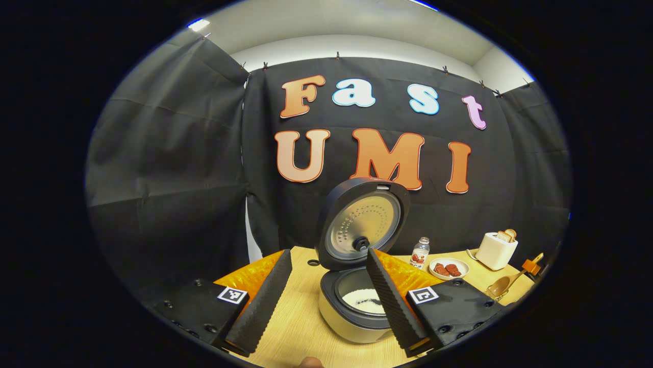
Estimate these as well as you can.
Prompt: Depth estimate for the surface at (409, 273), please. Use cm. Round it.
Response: 9cm from the camera.

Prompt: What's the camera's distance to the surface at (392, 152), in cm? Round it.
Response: That's 71cm.

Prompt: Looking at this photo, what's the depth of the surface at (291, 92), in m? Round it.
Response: I'd say 0.84m.

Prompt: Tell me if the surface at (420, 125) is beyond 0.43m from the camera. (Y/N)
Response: Y

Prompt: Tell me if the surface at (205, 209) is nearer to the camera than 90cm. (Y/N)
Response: Y

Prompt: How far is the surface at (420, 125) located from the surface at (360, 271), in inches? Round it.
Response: Roughly 31in in a straight line.

